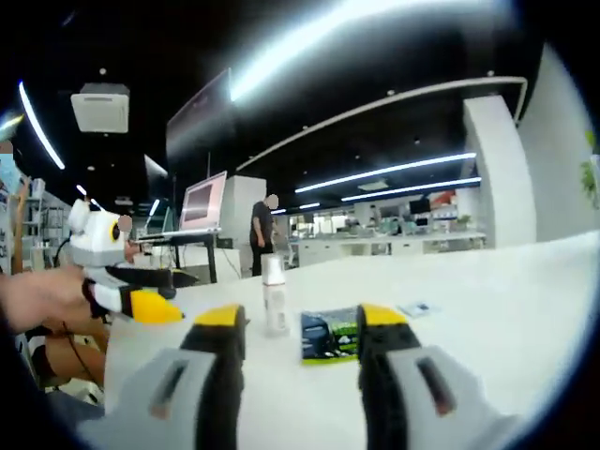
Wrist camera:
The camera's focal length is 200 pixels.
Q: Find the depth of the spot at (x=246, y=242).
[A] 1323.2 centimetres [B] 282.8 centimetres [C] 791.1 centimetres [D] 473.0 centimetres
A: D
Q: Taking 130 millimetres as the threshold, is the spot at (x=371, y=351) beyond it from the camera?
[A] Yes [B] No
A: B
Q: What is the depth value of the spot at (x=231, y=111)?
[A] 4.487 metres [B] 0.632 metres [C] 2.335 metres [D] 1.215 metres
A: B
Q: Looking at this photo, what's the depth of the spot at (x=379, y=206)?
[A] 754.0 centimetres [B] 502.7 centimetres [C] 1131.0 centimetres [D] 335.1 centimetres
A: B
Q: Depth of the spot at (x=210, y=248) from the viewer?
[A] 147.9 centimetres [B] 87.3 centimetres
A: B
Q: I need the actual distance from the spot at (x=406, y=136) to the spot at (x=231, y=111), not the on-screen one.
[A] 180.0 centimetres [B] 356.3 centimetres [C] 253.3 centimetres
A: B
